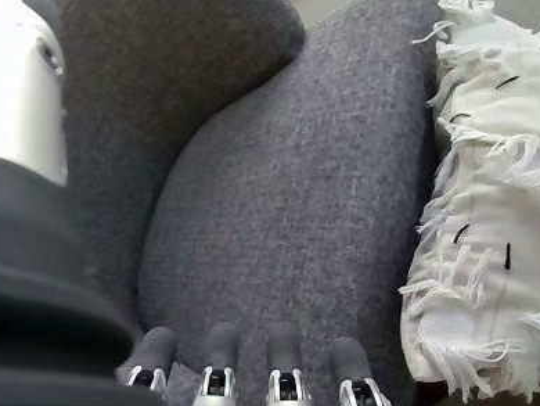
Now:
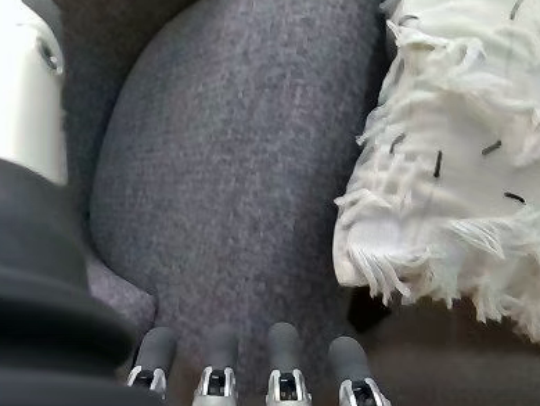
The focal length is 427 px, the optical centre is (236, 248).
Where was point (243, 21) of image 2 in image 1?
[292, 117]
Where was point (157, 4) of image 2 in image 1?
[206, 99]
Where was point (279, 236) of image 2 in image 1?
[342, 324]
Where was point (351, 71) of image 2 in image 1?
[403, 162]
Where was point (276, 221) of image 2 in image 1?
[339, 309]
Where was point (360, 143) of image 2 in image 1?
[420, 231]
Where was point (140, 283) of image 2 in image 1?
[193, 365]
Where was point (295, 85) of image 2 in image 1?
[350, 177]
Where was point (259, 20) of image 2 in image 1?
[309, 116]
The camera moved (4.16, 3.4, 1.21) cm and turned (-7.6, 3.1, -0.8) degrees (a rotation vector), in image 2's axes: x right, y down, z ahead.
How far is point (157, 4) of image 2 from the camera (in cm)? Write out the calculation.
Match in image 1: (206, 99)
Lens distortion: too large to triangulate
Depth ≈ 76.1 cm
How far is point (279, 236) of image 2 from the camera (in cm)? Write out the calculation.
Match in image 1: (342, 324)
Lens distortion: small
With the camera's turn undone = (342, 324) rotated by (7.6, -3.1, 0.8) degrees = (316, 267)
Shift in x = 316 - 279 = 37 px
Pixels from centre = 316 - 236 = 80 px
Depth = (focal length × move right - pixels from centre × move ahead) / shift = (427 × 4.16 - 80 × 1.21) / 37 = (1776.32 - 96.8) / 37 = 1679.52 / 37 = 45.4 cm
